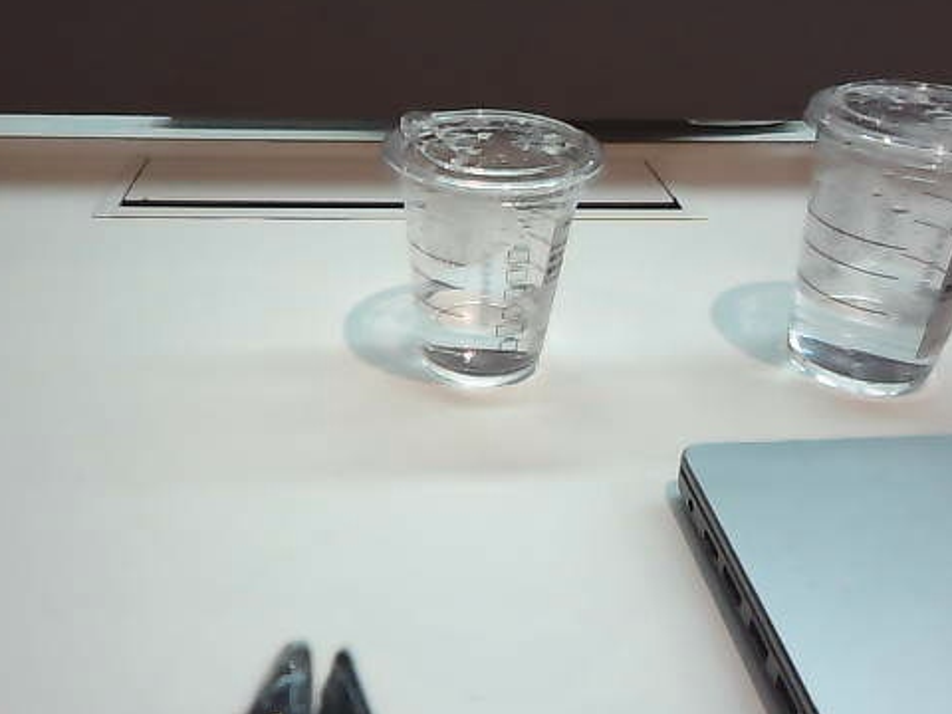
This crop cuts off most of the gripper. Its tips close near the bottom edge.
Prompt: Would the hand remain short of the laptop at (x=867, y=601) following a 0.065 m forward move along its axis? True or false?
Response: true

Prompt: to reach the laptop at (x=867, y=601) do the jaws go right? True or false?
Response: true

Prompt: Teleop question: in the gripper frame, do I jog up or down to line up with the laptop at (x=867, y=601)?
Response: down

